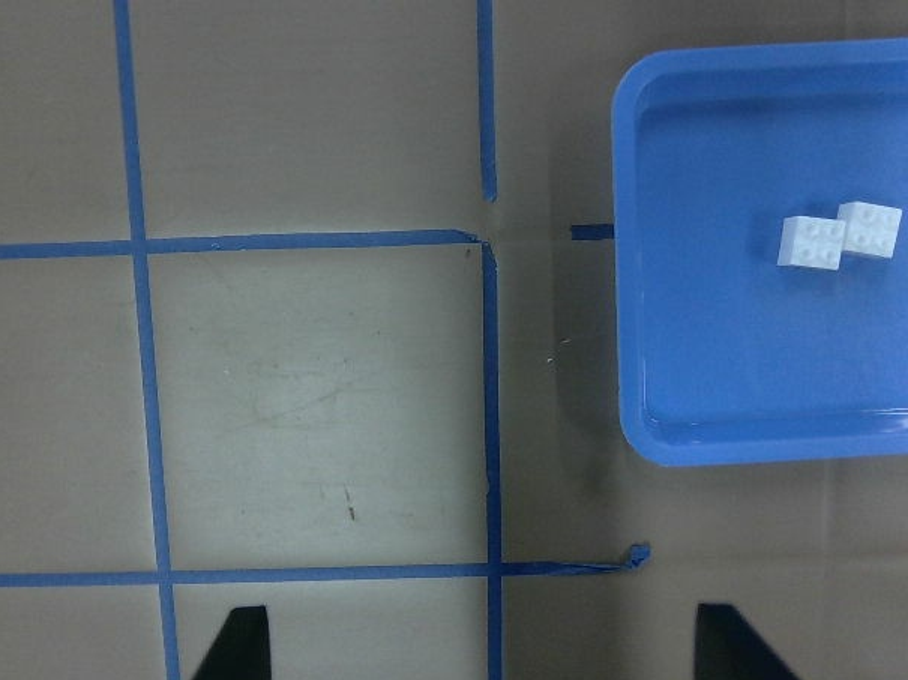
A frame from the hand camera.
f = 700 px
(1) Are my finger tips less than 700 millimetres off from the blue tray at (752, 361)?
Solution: yep
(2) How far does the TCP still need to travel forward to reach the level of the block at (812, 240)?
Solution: 311 millimetres
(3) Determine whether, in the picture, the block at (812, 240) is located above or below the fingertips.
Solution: above
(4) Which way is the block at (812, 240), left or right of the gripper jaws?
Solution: right
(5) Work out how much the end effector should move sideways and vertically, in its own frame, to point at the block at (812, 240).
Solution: 235 millimetres right, then 103 millimetres up
